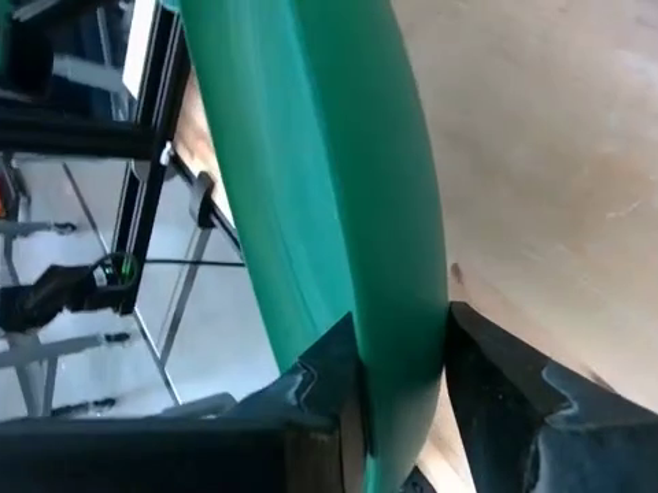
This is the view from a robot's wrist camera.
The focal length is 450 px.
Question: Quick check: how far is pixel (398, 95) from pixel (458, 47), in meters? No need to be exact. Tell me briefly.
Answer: Pixel (458, 47) lies at a distance from pixel (398, 95) of about 0.21m.

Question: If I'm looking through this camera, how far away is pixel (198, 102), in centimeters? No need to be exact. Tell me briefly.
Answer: The distance from the camera to pixel (198, 102) is 49cm.

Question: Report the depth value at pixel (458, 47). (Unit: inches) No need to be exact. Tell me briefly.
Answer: The camera is separated from pixel (458, 47) by 10in.

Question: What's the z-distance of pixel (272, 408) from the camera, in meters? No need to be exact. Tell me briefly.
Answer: The estimated depth of pixel (272, 408) from the camera is 0.06m.

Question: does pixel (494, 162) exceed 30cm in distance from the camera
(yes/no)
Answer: No.

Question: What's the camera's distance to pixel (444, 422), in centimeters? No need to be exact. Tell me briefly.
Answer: Along the camera's viewing axis, pixel (444, 422) is 28cm out.

